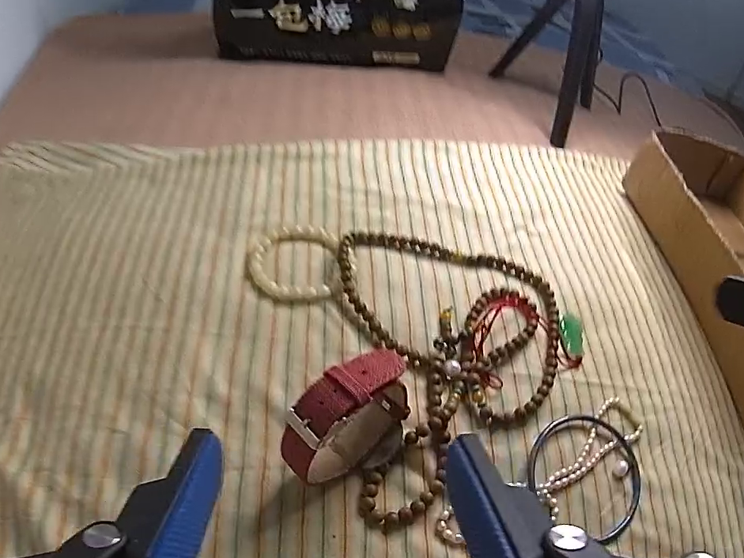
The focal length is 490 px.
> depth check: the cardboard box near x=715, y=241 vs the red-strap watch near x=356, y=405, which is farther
The cardboard box.
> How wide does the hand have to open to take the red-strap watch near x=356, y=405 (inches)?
2.4 in.
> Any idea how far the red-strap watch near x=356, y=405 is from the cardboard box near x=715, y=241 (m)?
0.269 m.
